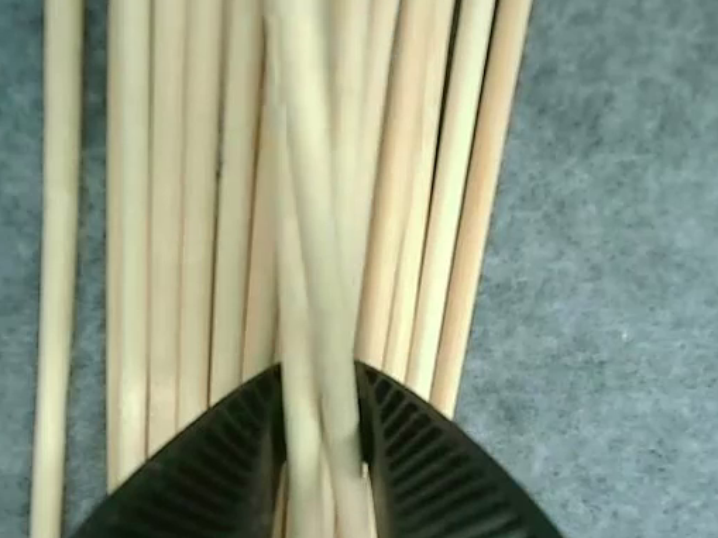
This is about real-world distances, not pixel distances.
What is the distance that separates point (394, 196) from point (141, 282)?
0.161ft

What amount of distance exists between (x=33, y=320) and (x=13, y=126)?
0.126 feet

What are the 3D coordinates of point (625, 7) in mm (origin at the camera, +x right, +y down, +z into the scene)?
(50, -49, 119)

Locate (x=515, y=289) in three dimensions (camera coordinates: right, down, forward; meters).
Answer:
(0.033, 0.004, 0.132)

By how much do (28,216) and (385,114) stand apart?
0.235ft

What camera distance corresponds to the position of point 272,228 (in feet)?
0.388

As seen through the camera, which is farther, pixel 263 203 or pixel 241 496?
pixel 263 203

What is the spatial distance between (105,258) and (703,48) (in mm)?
122

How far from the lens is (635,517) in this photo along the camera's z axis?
0.147 m

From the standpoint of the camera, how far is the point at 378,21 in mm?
108

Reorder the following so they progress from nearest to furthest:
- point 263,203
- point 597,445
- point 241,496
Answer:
point 241,496 < point 263,203 < point 597,445

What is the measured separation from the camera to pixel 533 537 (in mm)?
83

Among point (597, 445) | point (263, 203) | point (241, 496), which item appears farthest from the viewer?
point (597, 445)

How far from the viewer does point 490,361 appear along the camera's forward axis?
13.6 cm

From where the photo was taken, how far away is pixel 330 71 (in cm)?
10.9

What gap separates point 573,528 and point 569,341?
0.047m

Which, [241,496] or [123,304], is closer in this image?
[241,496]

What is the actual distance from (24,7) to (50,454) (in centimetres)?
8.8

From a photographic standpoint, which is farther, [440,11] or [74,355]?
[74,355]

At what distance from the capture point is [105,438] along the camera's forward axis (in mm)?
137

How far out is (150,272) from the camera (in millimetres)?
119

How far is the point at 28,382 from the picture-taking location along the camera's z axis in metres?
0.134

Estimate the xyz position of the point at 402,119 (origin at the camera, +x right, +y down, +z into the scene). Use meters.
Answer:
(0.008, -0.027, 0.113)
